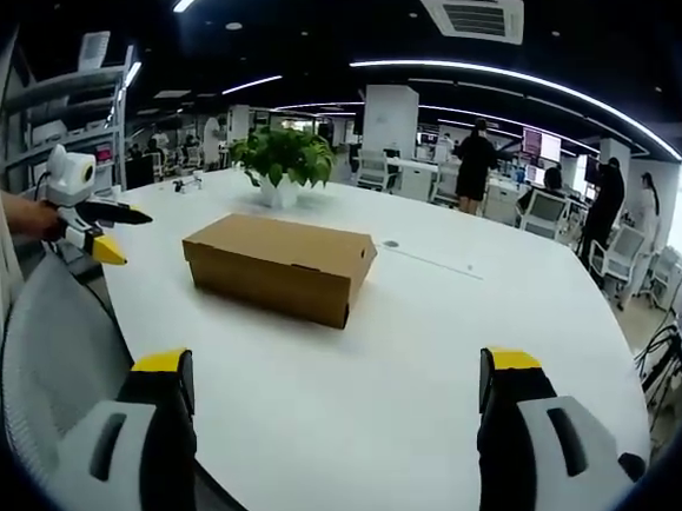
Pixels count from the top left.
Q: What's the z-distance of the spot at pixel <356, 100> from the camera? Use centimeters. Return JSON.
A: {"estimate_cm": 516}
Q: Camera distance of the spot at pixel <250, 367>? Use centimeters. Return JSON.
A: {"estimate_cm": 27}
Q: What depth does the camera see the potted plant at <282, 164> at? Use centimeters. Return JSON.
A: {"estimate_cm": 75}
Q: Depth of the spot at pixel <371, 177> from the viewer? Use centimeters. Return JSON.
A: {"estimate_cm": 349}
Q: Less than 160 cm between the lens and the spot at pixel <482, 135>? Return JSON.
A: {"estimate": false}
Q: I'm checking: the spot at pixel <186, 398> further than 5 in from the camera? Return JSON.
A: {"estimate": false}
